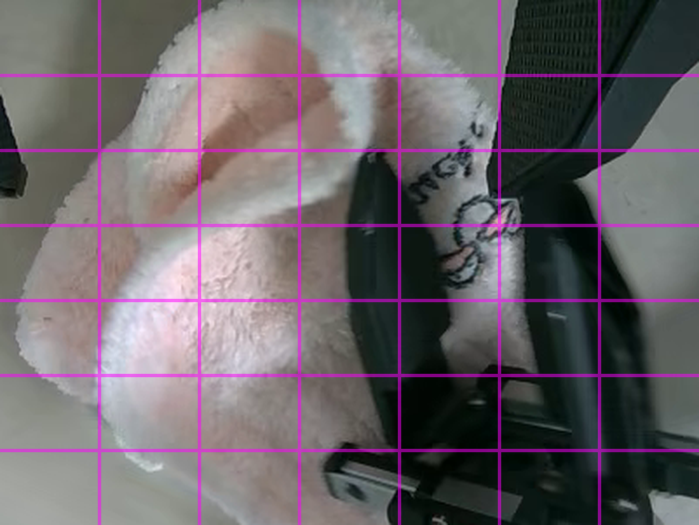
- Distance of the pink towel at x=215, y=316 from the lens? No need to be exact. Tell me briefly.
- About 0.17 meters from the camera.
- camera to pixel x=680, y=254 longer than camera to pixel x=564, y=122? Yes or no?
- yes
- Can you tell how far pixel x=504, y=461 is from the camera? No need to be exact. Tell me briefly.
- Maybe 0.16 meters.
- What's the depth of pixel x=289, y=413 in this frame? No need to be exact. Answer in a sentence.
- Pixel x=289, y=413 sits about 0.19 meters away.
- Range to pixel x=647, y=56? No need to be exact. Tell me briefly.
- Roughly 0.06 meters.
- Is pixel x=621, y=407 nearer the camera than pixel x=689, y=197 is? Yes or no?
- yes
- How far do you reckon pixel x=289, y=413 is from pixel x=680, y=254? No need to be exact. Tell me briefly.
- ~0.14 meters
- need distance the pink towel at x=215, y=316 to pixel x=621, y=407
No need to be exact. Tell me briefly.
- 0.09 meters or so.
